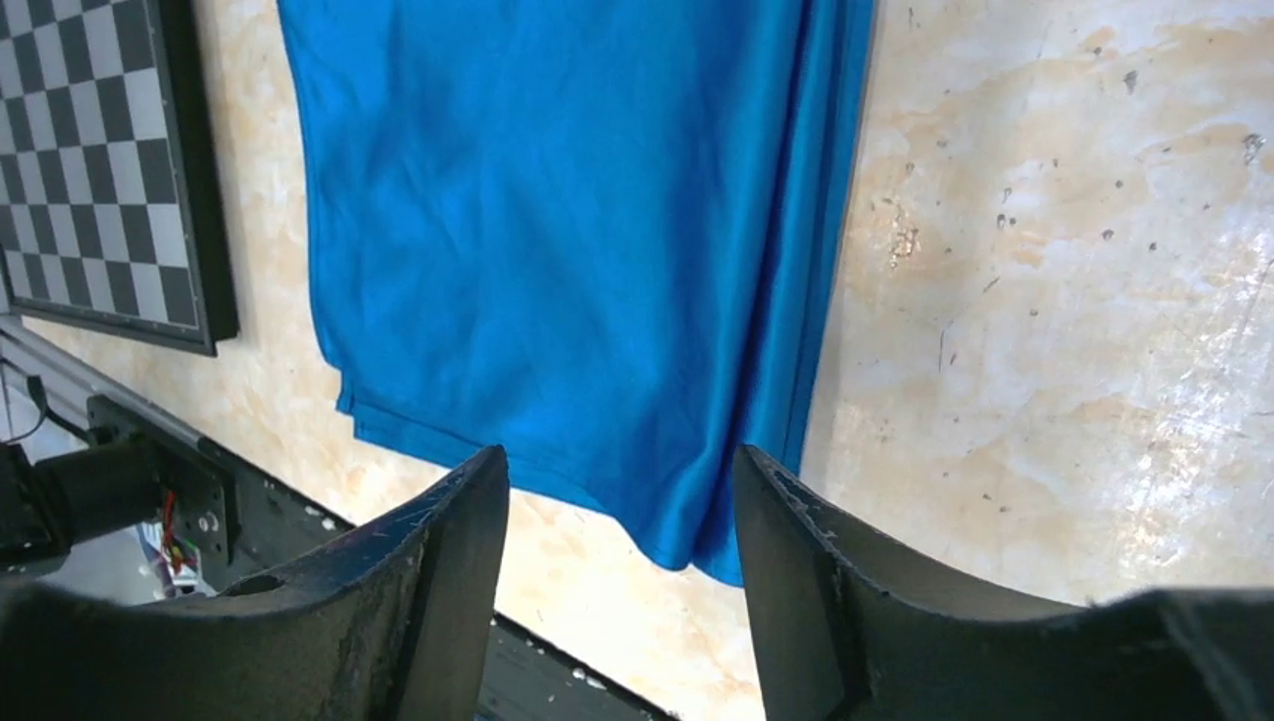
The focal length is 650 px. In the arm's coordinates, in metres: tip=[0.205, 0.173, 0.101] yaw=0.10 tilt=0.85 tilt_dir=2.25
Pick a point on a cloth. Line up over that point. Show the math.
Cloth: at (582, 153)
Spot straight below the gripper: (748, 390)
Offset right in the picture ≈ -0.068 m
Offset up in the picture ≈ 0.079 m
Picture right, in the arm's axes = (cos(yaw), sin(yaw)) = (cos(0.10), sin(0.10)) = (0.995, 0.100)
Picture up, in the arm's axes = (-sin(yaw), cos(yaw)) = (-0.100, 0.995)
Move = offset right * picture right + offset up * picture up = -0.068 * (0.995, 0.100) + 0.079 * (-0.100, 0.995) = (-0.076, 0.072) m
Goal = tip + move = (0.205, 0.173) + (-0.076, 0.072) = (0.129, 0.245) m
Distance to move = sqrt((-0.076)^2 + 0.072^2) = 0.105 m
Lined up before the move (within 0.02 m)? 0.105 >= 0.02, so no
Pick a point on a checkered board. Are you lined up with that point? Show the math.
Checkered board: at (113, 226)
Spot straight below the gripper: (748, 390)
Offset right in the picture ≈ -0.422 m
Offset up in the picture ≈ 0.055 m
Picture right, in the arm's axes = (cos(yaw), sin(yaw)) = (cos(0.10), sin(0.10)) = (0.995, 0.100)
Picture up, in the arm's axes = (-sin(yaw), cos(yaw)) = (-0.100, 0.995)
Move = offset right * picture right + offset up * picture up = -0.422 * (0.995, 0.100) + 0.055 * (-0.100, 0.995) = (-0.425, 0.013) m
Goal = tip + move = (0.205, 0.173) + (-0.425, 0.013) = (-0.220, 0.186) m
Distance to move = sqrt((-0.425)^2 + 0.013^2) = 0.425 m
Lined up (within 0.02 m)? 0.425 >= 0.02, so no
